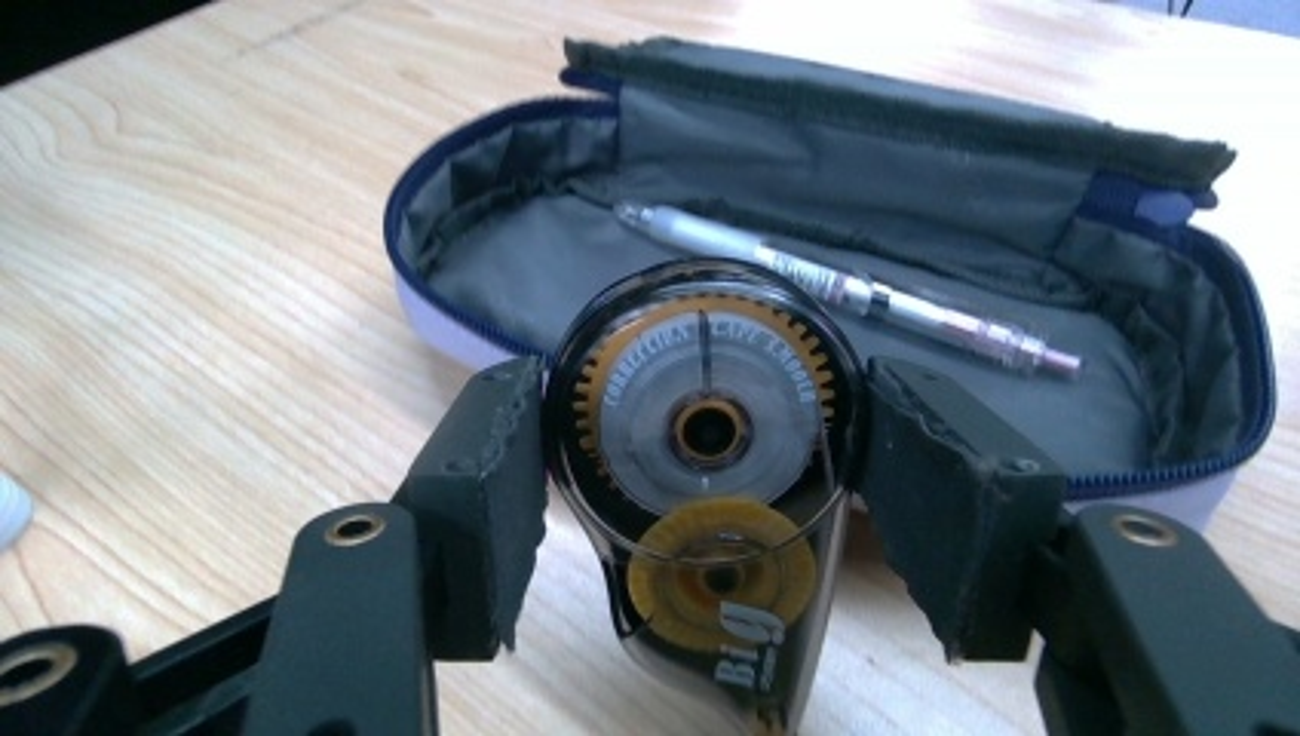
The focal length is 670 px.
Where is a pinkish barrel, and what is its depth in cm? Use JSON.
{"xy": [844, 286], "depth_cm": 20.0}
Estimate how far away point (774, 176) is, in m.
0.222
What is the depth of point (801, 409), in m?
0.090
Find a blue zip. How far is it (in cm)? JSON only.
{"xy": [507, 231], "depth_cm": 22.6}
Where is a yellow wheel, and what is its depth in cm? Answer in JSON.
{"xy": [691, 568], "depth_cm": 9.2}
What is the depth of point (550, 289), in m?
0.205
